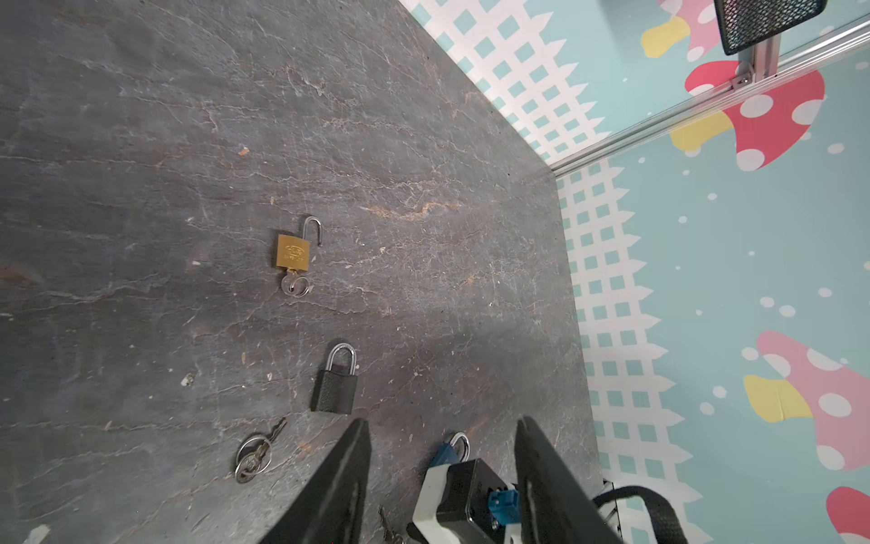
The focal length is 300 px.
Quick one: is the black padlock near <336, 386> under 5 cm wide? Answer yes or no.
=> Yes.
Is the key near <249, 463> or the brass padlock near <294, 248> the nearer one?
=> The key.
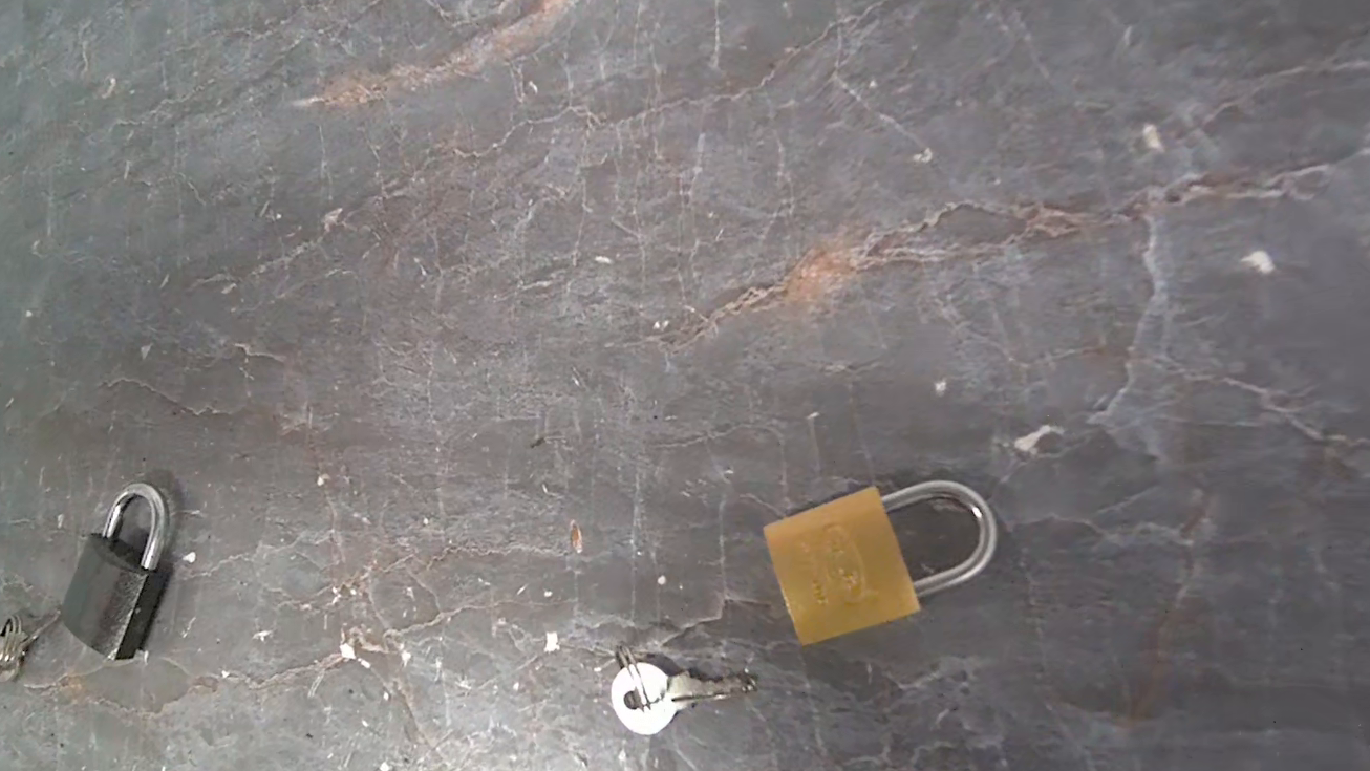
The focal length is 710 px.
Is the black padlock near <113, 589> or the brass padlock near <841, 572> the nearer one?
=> The brass padlock.
